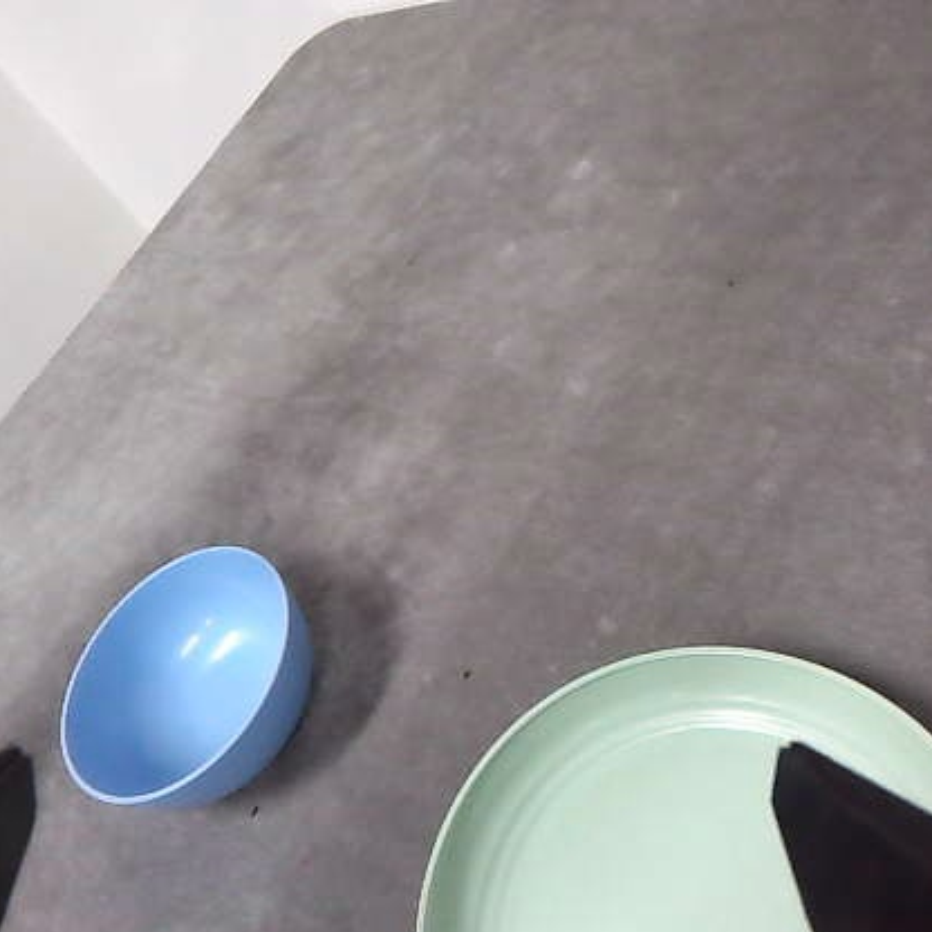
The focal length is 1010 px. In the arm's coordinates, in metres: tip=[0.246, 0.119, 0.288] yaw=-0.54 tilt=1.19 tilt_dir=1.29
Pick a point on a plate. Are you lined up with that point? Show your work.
Plate: at (700, 877)
Going straight down, the gripper lands: below the image
Error right in the image ≈ -0.030 m
Error up in the image ≈ 0.091 m
Image right, in the arm's axes = (cos(yaw), sin(yaw)) = (cos(-0.54), sin(-0.54)) = (0.858, -0.514)
Image up, in the arm's axes = (-sin(yaw), cos(yaw)) = (0.514, 0.858)
Move = error right × image right + error up × image up = -0.030 × (0.858, -0.514) + 0.091 × (0.514, 0.858) = (0.021, 0.093) m
New position = tip + move = (0.246, 0.119) + (0.021, 0.093) = (0.267, 0.212) m
Length of the move = √(0.021² + 0.093²) = 0.095 m
Lined up (within 0.02 m)? 0.095 ≥ 0.02, so no
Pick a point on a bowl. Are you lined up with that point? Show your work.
Bowl: at (187, 675)
Going straight down, the gripper lands: below the image
Error right in the image ≈ -0.269 m
Error up in the image ≈ 0.242 m
Image right, in the arm's axes = (cos(yaw), sin(yaw)) = (cos(-0.54), sin(-0.54)) = (0.858, -0.514)
Image up, in the arm's axes = (-sin(yaw), cos(yaw)) = (0.514, 0.858)
Move = error right × image right + error up × image up = -0.269 × (0.858, -0.514) + 0.242 × (0.514, 0.858) = (-0.106, 0.346) m
New position = tip + move = (0.246, 0.119) + (-0.106, 0.346) = (0.140, 0.465) m
Length of the move = √((-0.106)² + 0.346²) = 0.362 m
Lined up (within 0.02 m)? 0.362 ≥ 0.02, so no
